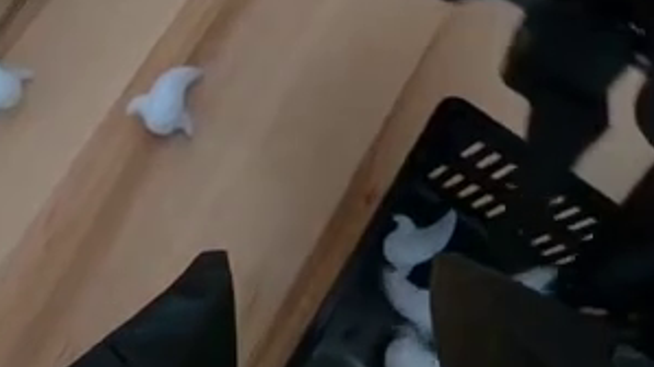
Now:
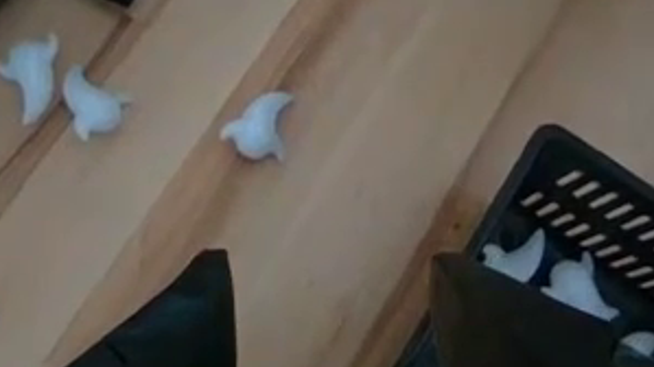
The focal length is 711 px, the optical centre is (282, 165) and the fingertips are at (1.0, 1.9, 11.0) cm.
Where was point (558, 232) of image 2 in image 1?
[465, 203]
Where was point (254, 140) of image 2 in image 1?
[162, 116]
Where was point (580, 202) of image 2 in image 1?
[483, 173]
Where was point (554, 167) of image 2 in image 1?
[458, 139]
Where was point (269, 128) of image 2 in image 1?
[178, 103]
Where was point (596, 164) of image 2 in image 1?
[496, 136]
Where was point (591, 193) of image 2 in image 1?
[493, 164]
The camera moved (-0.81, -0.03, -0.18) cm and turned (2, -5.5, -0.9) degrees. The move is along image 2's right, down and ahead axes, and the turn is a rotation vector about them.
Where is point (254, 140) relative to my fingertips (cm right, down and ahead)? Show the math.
In image 1: (162, 116)
Lens distortion: small
Without the rotation = (162, 116) rotated by (-2, 5.5, 0.9) degrees = (232, 140)
Parallax in x = 232 − 254 = -22 px
Pixels from centre = 232 − 282 = -50 px
Depth = (focal length × move right − pixels from centre × move ahead) ÷ parallax = (711 × (-0.81) − (-50) × (-0.18)) ÷ (-22) = (-575.91 − 9) ÷ (-22) = -584.91 ÷ (-22) = 26.6 cm
Right of the camera = (x − centre x) × depth ÷ focal length = (254 − 282) × 26.6 ÷ 711 = -1.0 cm
Down from the camera = (y − centre y) × depth ÷ focal length = (140 − 165) × 26.6 ÷ 711 = -0.9 cm
From the fingertips = (right, down, depth) − fingertips = (-1.0, -0.9, 26.6) − (1.0, 1.9, 11.0) = (-2.0, -2.8, 15.6) cm
Between the fingers? no
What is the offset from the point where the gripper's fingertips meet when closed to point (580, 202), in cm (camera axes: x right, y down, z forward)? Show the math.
In image 1: (483, 173)
Lens distortion: small
Without the rotation = (483, 173) rotated by (-2, 5.5, 0.9) degrees = (559, 202)
Parallax in x = 559 − 580 = -21 px
Pixels from centre = 559 − 282 = 277 px
Depth = (focal length × move right − pixels from centre × move ahead) ÷ parallax = (711 × (-0.81) − 277 × (-0.18)) ÷ (-21) = (-575.91 − (-49.86)) ÷ (-21) = -526.05 ÷ (-21) = 25.0 cm
Right of the camera = (x − centre x) × depth ÷ focal length = (580 − 282) × 25.0 ÷ 711 = 10.5 cm
Down from the camera = (y − centre y) × depth ÷ focal length = (202 − 165) × 25.0 ÷ 711 = 1.3 cm
From the fingertips = (right, down, depth) − fingertips = (10.5, 1.3, 25.0) − (1.0, 1.9, 11.0) = (9.5, -0.6, 14.0) cm
Between the fingers? no
